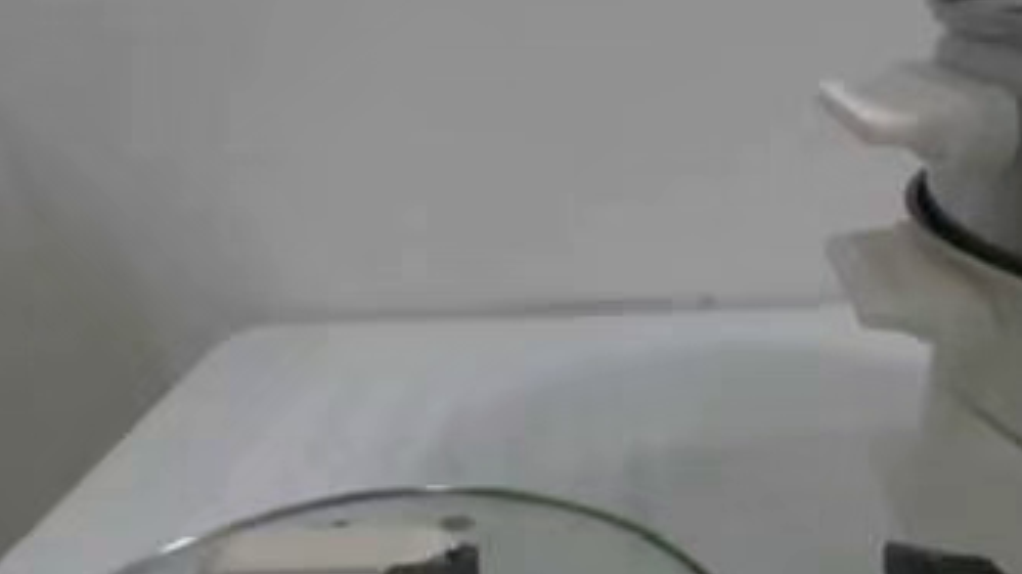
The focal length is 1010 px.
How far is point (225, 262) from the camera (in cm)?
68.7
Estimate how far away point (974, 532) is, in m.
0.338
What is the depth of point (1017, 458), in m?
0.314
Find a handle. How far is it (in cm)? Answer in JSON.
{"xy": [913, 290], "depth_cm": 32.3}
